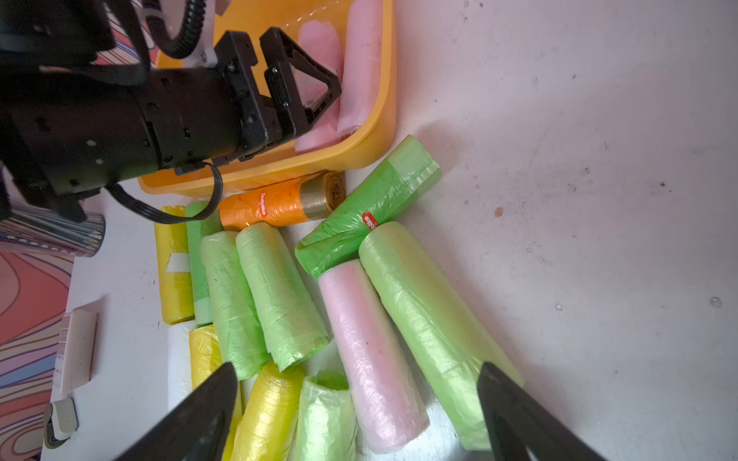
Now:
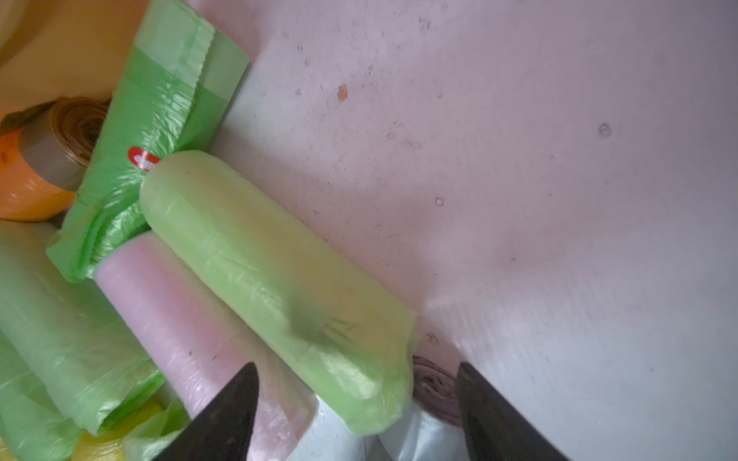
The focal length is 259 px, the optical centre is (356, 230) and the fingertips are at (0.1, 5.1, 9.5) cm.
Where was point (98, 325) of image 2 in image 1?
[301, 303]
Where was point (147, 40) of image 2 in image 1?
[398, 161]
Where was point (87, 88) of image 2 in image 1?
[341, 167]
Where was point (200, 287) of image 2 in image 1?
[378, 306]
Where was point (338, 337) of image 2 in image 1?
[471, 371]
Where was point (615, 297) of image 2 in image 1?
out of view
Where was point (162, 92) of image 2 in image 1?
[395, 188]
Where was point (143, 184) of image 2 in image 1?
[368, 236]
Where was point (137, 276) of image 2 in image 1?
[346, 284]
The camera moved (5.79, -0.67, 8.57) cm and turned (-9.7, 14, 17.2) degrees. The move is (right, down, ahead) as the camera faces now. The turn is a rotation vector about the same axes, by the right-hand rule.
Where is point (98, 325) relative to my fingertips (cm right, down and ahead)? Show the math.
Same point in image 1: (301, 303)
Lens distortion: small
With the camera's turn undone = (301, 303) rotated by (9.7, -14, -17.2) degrees = (254, 284)
Disparity in x = 254 - 98 = 156 px
Pixels from centre = 254 - 356 = -102 px
Depth = (focal length × move right - pixels from centre × move ahead) / disparity = (259 × 5.79 - (-102) × 8.57) / 156 = (1499.61 - (-874.14)) / 156 = 2373.75 / 156 = 15.2 cm
Right of the camera ≈ -15.1 cm
Down from the camera ≈ 5.3 cm
Offset = (right, down, depth) - fingertips = (-15.1, 5.3, 15.2) - (0.1, 5.1, 9.5) = (-15.2, 0.2, 5.7) cm
Is that point where the fingertips would close? no
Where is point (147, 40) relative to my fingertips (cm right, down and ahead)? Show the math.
Same point in image 1: (398, 161)
Lens distortion: small
With the camera's turn undone = (398, 161) rotated by (9.7, -14, -17.2) degrees = (305, 111)
Disparity in x = 305 - 147 = 158 px
Pixels from centre = 305 - 356 = -51 px
Depth = (focal length × move right - pixels from centre × move ahead) / disparity = (259 × 5.79 - (-51) × 8.57) / 158 = (1499.61 - (-437.07)) / 158 = 1936.68 / 158 = 12.3 cm
Right of the camera ≈ -9.9 cm
Down from the camera ≈ -8.5 cm
Offset = (right, down, depth) - fingertips = (-9.9, -8.5, 12.3) - (0.1, 5.1, 9.5) = (-10.0, -13.6, 2.8) cm
Is that point where the fingertips would close? no
